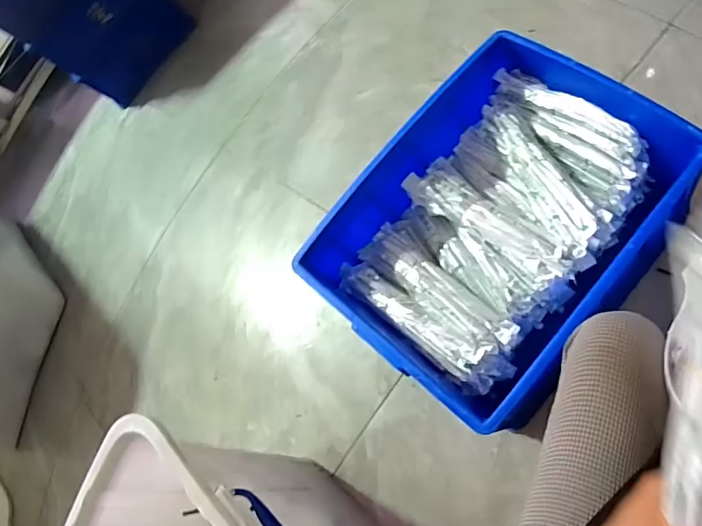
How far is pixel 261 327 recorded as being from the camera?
43.44 inches

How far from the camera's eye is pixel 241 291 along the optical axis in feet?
3.783

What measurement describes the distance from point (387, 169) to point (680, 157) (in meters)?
0.459

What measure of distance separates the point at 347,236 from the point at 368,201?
6.6 centimetres

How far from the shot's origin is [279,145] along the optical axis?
123.7cm

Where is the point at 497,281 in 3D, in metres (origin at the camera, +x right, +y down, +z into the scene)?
(0.228, 0.026, 0.793)

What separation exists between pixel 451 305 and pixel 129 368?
0.902m

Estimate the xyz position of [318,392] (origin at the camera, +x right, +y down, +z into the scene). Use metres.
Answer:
(-0.065, 0.245, 0.980)

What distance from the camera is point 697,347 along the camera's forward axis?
0.213 m

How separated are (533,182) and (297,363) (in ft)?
1.846

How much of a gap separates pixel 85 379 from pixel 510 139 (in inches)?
48.13

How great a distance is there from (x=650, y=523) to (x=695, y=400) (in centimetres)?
8.2

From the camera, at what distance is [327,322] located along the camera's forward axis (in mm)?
1018

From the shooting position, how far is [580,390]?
1.359 feet

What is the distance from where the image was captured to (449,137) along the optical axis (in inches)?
34.43

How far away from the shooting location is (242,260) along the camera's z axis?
1.168 m

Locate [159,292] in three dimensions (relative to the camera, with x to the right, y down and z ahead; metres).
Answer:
(-0.493, 0.053, 1.270)

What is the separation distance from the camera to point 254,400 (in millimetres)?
1050
